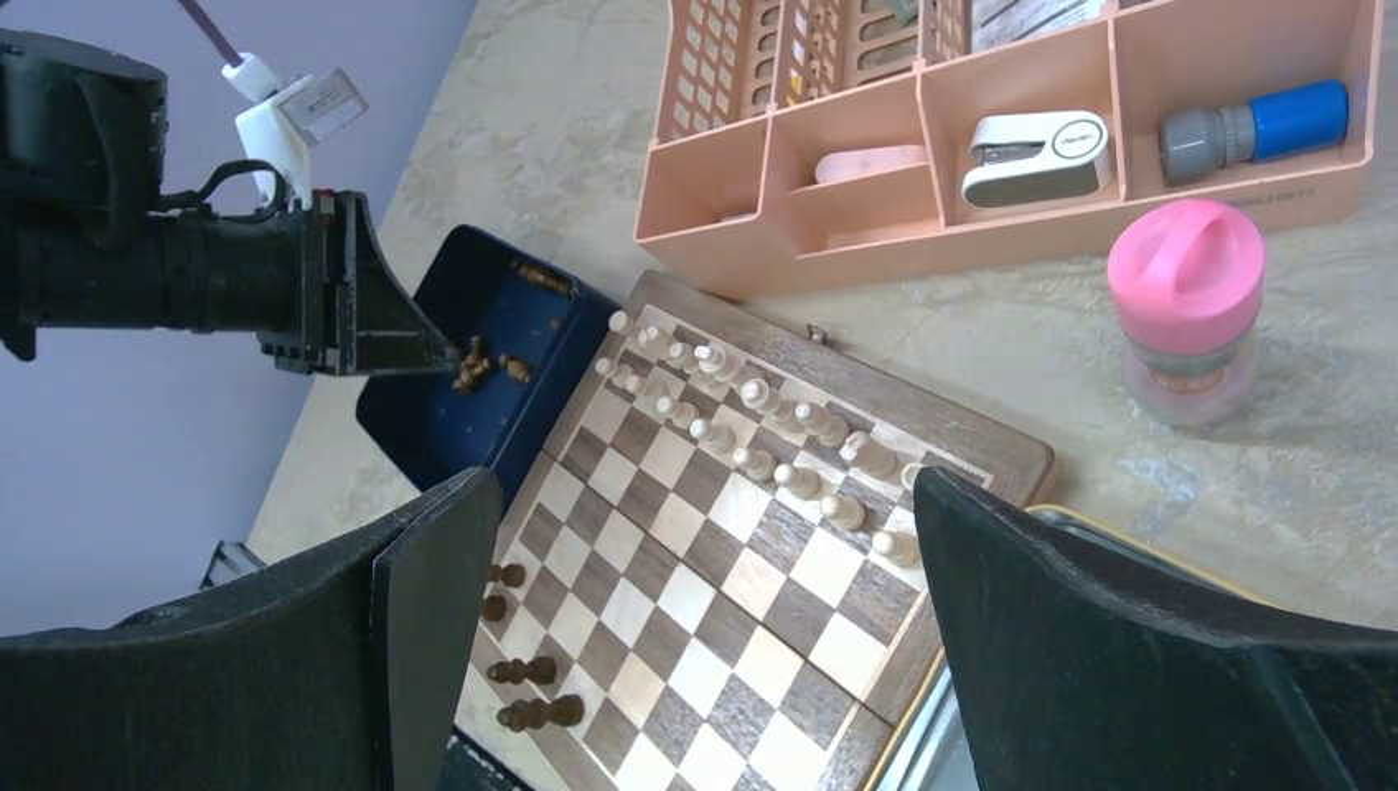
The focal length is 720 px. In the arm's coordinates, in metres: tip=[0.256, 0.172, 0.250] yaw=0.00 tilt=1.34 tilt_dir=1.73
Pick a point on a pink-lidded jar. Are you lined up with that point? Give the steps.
Pink-lidded jar: pixel (1186, 262)
Where the gripper would land, going straight down: (977, 597)
Error right in the image ≈ 0.099 m
Error up in the image ≈ 0.077 m
Image right, in the arm's axes = (cos(yaw), sin(yaw)) = (cos(0.00), sin(0.00)) = (1.000, 0.000)
Image up, in the arm's axes = (-sin(yaw), cos(yaw)) = (0.000, 1.000)
Move = error right * image right + error up * image up = 0.099 * (1.000, 0.000) + 0.077 * (0.000, 1.000) = (0.099, 0.077) m
New position = tip + move = (0.256, 0.172) + (0.099, 0.077) = (0.355, 0.249) m
Length of the move = sqrt(0.099^2 + 0.077^2) = 0.125 m
Lined up (within 0.02 m)? 0.125 >= 0.02, so no
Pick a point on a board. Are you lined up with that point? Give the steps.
Board: pixel (813, 597)
Where the gripper would land, going straight down: (977, 597)
Error right in the image ≈ -0.079 m
Error up in the image ≈ 0.006 m
Image right, in the arm's axes = (cos(yaw), sin(yaw)) = (cos(0.00), sin(0.00)) = (1.000, 0.000)
Image up, in the arm's axes = (-sin(yaw), cos(yaw)) = (0.000, 1.000)
Move = error right * image right + error up * image up = -0.079 * (1.000, 0.000) + 0.006 * (0.000, 1.000) = (-0.079, 0.006) m
New position = tip + move = (0.256, 0.172) + (-0.079, 0.006) = (0.177, 0.178) m
Length of the move = sqrt((-0.079)^2 + 0.006^2) = 0.079 m
Lined up (within 0.02 m)? 0.079 >= 0.02, so no
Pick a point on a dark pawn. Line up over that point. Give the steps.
Dark pawn: pixel (516, 671)
Where the gripper would land, going straight down: (977, 597)
Error right in the image ≈ -0.255 m
Error up in the image ≈ -0.027 m
Image right, in the arm's axes = (cos(yaw), sin(yaw)) = (cos(0.00), sin(0.00)) = (1.000, 0.000)
Image up, in the arm's axes = (-sin(yaw), cos(yaw)) = (0.000, 1.000)
Move = error right * image right + error up * image up = -0.255 * (1.000, 0.000) + (-0.027) * (0.000, 1.000) = (-0.255, -0.027) m
New position = tip + move = (0.256, 0.172) + (-0.255, -0.027) = (0.001, 0.145) m
Length of the move = sqrt((-0.255)^2 + (-0.027)^2) = 0.256 m
Lined up to begin with (within 0.02 m)? 0.256 >= 0.02, so no
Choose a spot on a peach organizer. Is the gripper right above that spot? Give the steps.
Peach organizer: pixel (803, 81)
Where the gripper would land, going straight down: (977, 597)
Error right in the image ≈ -0.056 m
Error up in the image ≈ 0.313 m
Image right, in the arm's axes = (cos(yaw), sin(yaw)) = (cos(0.00), sin(0.00)) = (1.000, 0.000)
Image up, in the arm's axes = (-sin(yaw), cos(yaw)) = (0.000, 1.000)
Move = error right * image right + error up * image up = -0.056 * (1.000, 0.000) + 0.313 * (0.000, 1.000) = (-0.056, 0.313) m
New position = tip + move = (0.256, 0.172) + (-0.056, 0.313) = (0.200, 0.485) m
Length of the move = sqrt((-0.056)^2 + 0.313^2) = 0.318 m
Lined up (within 0.02 m)? 0.318 >= 0.02, so no
